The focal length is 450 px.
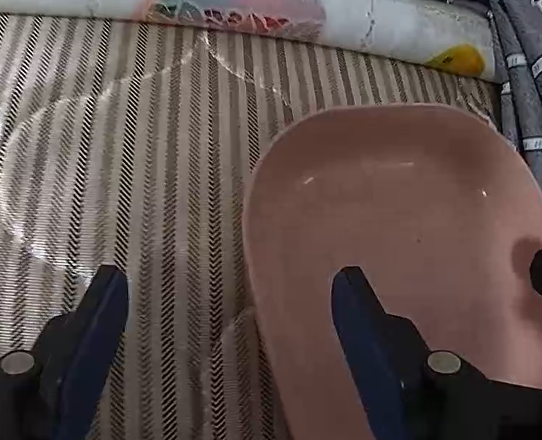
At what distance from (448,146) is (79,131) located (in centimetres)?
14.6

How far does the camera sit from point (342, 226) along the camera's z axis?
0.526 feet

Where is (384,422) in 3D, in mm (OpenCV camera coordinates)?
(22, 40, 79)

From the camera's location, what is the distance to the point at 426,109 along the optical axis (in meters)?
0.164

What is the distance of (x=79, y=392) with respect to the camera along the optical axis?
0.078 m

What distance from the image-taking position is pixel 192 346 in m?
0.140

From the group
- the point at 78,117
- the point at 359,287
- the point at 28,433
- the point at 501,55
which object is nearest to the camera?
the point at 28,433

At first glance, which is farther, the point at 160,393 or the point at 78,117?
the point at 78,117

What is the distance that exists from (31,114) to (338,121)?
0.114 m

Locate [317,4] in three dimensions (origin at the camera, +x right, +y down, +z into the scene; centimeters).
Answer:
(2.2, -9.3, 17.8)

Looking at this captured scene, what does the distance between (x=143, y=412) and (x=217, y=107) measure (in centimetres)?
11.7

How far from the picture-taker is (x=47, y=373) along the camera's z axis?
0.074 metres

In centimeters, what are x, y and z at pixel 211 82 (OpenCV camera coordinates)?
(-2.4, -5.6, 17.7)

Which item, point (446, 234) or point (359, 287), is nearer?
point (359, 287)

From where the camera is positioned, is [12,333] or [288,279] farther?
[288,279]

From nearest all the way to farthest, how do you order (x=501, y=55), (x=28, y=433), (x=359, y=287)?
(x=28, y=433)
(x=359, y=287)
(x=501, y=55)

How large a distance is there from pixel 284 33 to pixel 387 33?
0.050 meters

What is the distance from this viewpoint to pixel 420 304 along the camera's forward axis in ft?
0.533

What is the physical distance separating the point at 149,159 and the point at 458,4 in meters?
0.204

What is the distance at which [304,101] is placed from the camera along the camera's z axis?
0.189 meters

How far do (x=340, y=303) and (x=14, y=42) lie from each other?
161 millimetres

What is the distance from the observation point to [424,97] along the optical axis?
217 millimetres

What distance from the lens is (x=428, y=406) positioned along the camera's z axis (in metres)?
0.075
